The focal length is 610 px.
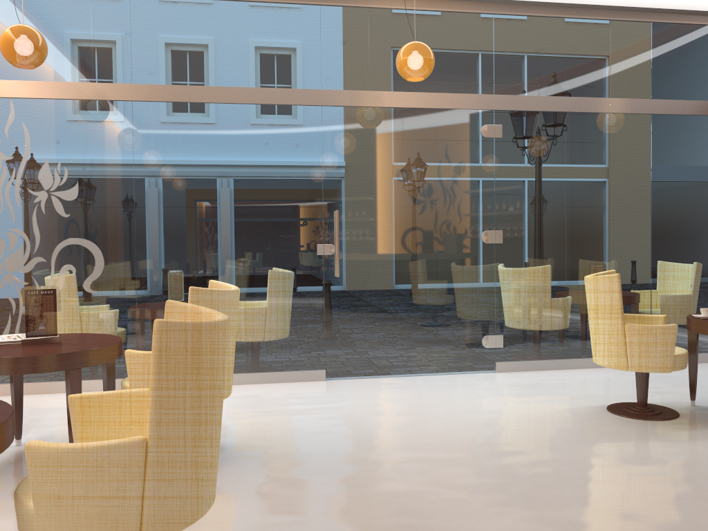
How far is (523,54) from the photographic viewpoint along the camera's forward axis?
5833 mm

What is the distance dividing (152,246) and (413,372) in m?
2.62

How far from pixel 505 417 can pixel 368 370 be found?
64.7 inches

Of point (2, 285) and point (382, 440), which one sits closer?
point (382, 440)

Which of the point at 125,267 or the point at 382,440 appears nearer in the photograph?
the point at 382,440

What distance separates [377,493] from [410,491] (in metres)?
0.17

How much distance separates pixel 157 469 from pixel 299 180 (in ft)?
13.0

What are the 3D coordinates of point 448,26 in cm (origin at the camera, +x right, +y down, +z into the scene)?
(88, -222, 571)

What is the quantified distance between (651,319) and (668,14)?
3.31 meters

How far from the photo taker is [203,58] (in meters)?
5.36

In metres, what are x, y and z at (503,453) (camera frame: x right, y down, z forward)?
(0.87, 1.10, 3.58)

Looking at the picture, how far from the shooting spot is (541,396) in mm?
4926

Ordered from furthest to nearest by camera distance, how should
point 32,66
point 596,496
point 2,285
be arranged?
point 2,285 → point 32,66 → point 596,496

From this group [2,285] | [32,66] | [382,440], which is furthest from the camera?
[2,285]

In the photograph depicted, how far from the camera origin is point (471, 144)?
5776 millimetres

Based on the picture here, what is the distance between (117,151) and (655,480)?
4649mm

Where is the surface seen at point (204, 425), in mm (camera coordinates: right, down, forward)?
(-470, 503, 1926)

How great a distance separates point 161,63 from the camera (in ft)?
17.4

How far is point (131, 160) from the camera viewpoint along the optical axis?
5.29 m

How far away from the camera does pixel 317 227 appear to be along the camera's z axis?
5.56 m

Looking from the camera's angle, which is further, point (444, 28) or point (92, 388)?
point (444, 28)

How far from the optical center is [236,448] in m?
3.74

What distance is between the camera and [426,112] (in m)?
5.70
